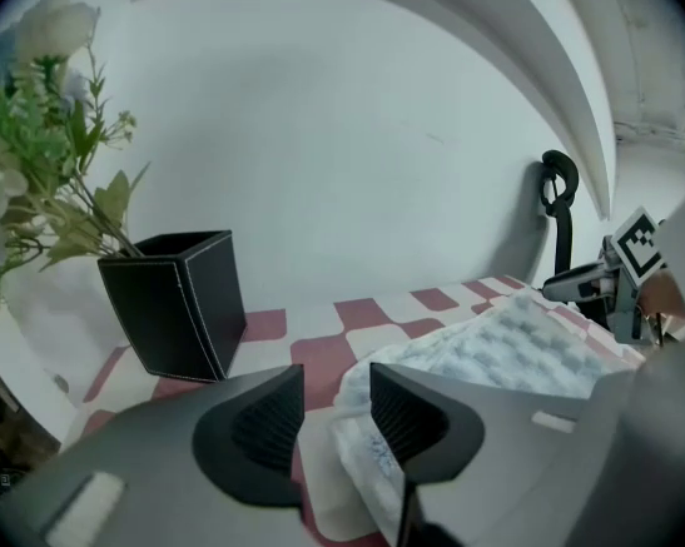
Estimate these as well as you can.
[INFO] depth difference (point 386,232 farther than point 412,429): 260 millimeters
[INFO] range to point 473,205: 379 millimeters
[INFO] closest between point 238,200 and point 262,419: point 262,419
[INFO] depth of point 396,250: 349 millimeters
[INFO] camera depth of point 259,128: 208 millimeters
